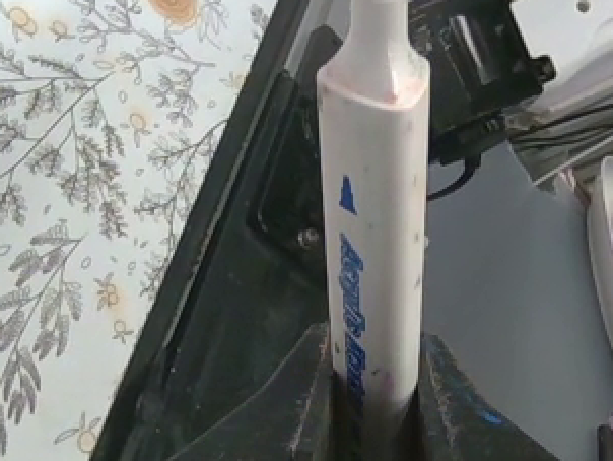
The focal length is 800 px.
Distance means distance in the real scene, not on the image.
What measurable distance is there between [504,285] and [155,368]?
14.78 inches

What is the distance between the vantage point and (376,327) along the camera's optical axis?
0.341 ft

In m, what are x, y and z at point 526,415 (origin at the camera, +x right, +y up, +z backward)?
(0.171, -0.144, -0.603)

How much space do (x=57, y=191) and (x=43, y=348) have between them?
0.07 m

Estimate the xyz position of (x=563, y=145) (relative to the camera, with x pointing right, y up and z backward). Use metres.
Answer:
(0.262, 0.087, -0.792)

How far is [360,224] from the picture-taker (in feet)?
0.31

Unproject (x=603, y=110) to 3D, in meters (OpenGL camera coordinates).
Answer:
(0.289, 0.116, -0.751)

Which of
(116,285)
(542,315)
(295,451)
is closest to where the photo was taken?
(295,451)

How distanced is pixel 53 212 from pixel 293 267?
0.15 meters

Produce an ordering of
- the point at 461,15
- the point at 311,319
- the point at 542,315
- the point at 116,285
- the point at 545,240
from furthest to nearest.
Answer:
the point at 545,240 > the point at 542,315 > the point at 311,319 > the point at 461,15 > the point at 116,285

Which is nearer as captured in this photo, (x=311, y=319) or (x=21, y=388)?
(x=21, y=388)

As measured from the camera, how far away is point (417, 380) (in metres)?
0.11

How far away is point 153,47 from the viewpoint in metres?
0.43

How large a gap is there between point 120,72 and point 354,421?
324 millimetres

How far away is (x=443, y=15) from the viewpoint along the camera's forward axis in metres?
0.41

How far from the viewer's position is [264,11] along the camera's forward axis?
52.5cm

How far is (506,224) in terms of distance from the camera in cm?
69.9

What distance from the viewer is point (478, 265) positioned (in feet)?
2.06

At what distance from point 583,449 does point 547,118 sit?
0.32 m

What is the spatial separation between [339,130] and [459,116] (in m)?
0.34

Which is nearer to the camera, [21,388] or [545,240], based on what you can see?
[21,388]

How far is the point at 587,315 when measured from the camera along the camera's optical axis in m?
0.77
